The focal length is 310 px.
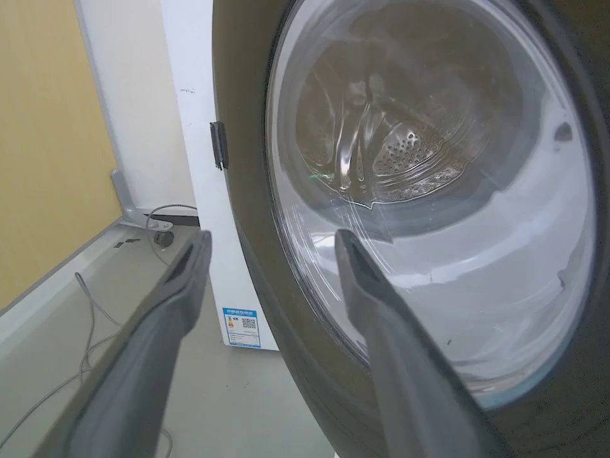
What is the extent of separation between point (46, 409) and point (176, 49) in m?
0.713

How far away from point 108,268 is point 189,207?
13.22 inches

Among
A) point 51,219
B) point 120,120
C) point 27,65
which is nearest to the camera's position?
point 27,65

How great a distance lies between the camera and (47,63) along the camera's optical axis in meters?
0.728

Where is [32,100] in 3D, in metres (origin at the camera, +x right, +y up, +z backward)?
(-0.693, 0.326, -0.704)

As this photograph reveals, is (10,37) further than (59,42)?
No

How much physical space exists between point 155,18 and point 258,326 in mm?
859

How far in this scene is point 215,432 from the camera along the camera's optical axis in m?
0.542

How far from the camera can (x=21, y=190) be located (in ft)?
2.335

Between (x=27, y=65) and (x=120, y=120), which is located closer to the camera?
(x=27, y=65)

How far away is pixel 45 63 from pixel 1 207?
38.8 centimetres

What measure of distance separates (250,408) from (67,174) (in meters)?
0.810

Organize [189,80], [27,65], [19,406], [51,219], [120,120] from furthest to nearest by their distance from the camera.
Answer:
1. [120,120]
2. [51,219]
3. [27,65]
4. [19,406]
5. [189,80]

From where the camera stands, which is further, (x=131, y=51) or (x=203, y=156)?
(x=131, y=51)

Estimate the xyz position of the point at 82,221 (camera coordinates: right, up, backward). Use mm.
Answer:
(-698, 24, -911)

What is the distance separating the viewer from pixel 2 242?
0.680m

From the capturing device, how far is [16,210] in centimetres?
70.6

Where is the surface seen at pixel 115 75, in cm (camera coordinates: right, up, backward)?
(-58.5, 47.5, -88.7)

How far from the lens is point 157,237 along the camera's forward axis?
1050mm

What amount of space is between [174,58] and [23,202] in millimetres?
672

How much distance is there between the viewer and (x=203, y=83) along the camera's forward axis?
38.3cm

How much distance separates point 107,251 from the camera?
1037 mm

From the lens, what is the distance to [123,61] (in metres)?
0.865
